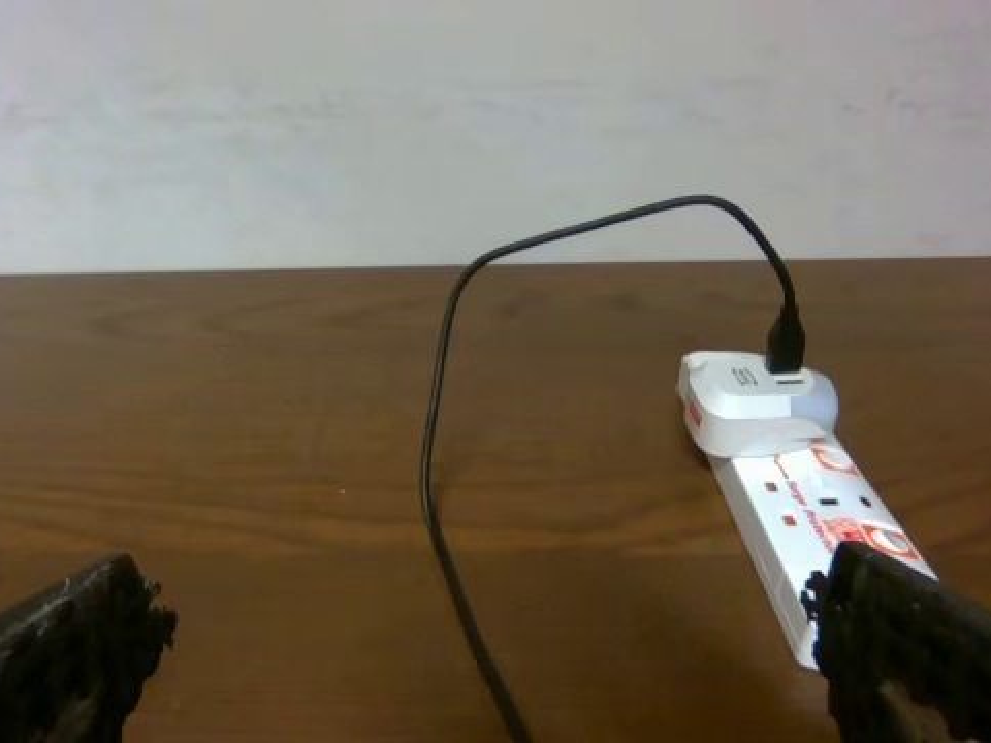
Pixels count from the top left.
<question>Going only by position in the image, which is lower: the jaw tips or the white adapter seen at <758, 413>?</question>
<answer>In the image, the jaw tips appear lower than the white adapter seen at <758, 413>.</answer>
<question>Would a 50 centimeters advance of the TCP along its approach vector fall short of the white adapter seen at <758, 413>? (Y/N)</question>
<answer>N</answer>
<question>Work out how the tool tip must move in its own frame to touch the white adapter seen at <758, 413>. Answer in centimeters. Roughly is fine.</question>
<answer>The gripper should go 14 centimeters right, 8 centimeters down and 21 centimeters forward.</answer>
